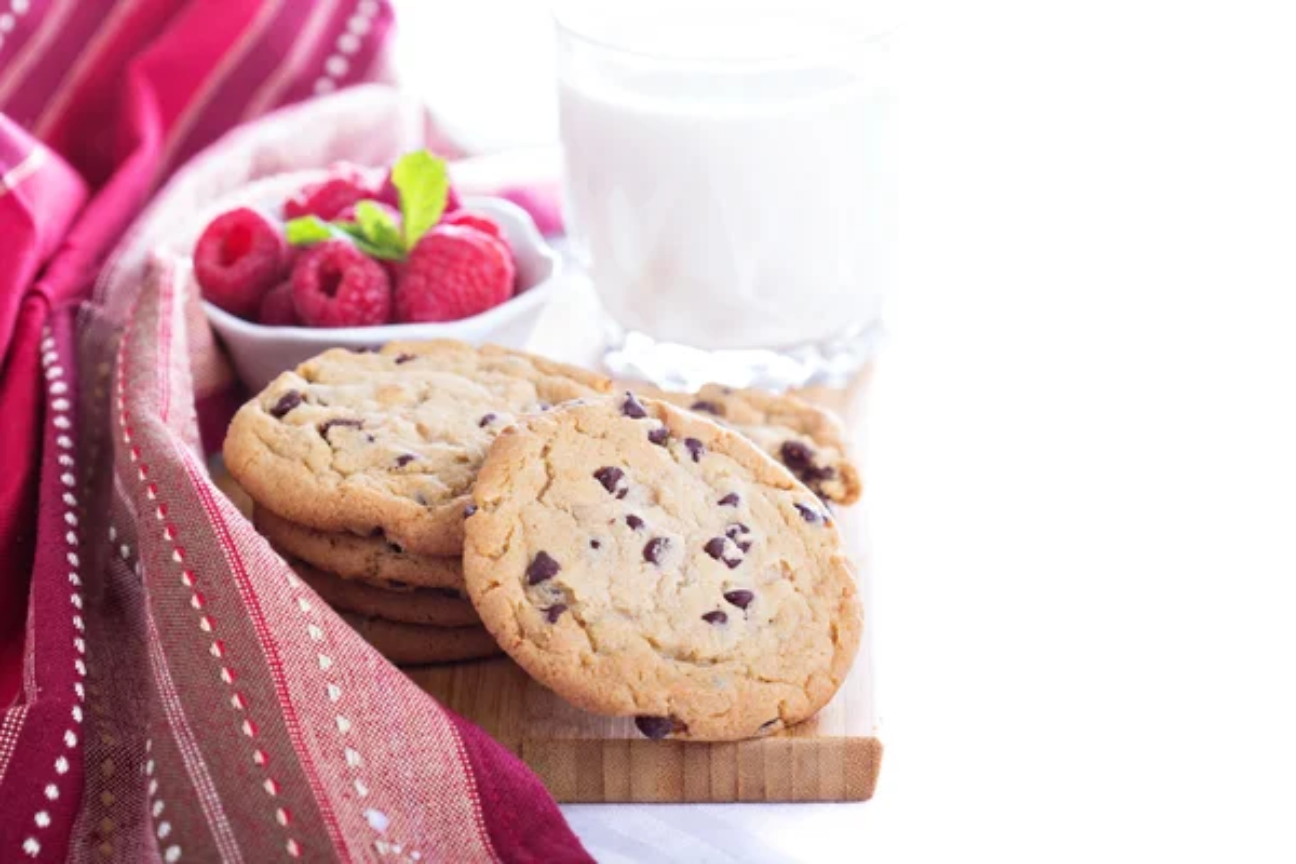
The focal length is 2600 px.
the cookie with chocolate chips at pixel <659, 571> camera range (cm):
53.5
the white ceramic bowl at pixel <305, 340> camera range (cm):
63.6
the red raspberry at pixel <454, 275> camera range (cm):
64.1
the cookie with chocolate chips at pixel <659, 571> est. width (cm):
8.6
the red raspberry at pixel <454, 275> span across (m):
0.023
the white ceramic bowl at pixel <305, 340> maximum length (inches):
3.5
